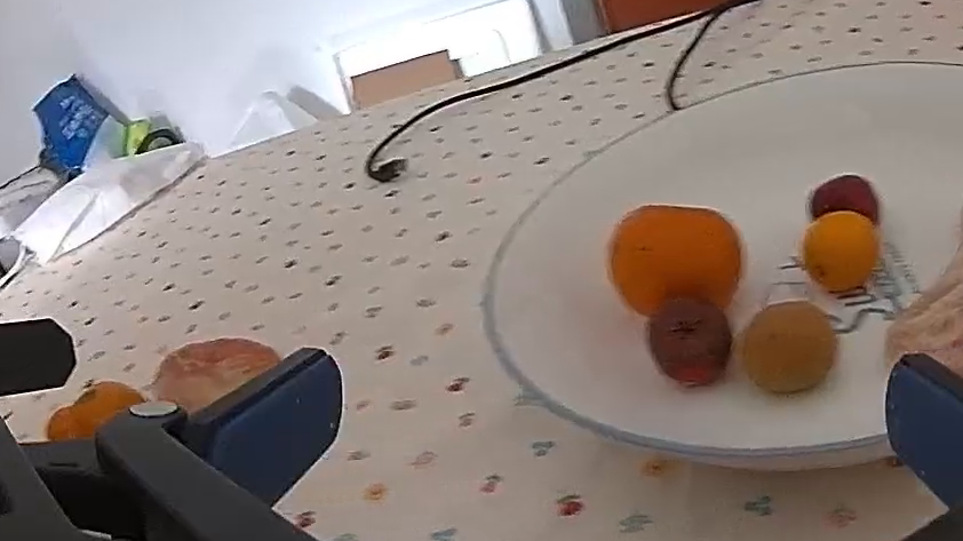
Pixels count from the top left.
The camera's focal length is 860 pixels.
Q1. Suppose a pointer is wrongly resting on the dark red fruit near (687,337) instead of the small orange fruit near (838,248). To fix it, should it slide left or right in the picture?
A: left
B: right
A1. B

Q2. To line the dark red fruit near (687,337) up horizontally with the small orange fruit near (838,248) in the image, which way should it not slide, left or right?
A: left
B: right
A2. A

Q3. Viewed in portrait after a clockwise quarter-turn, does the yellow-green fruit near (786,344) lie toward the bottom or top?
A: top
B: bottom
A3. B

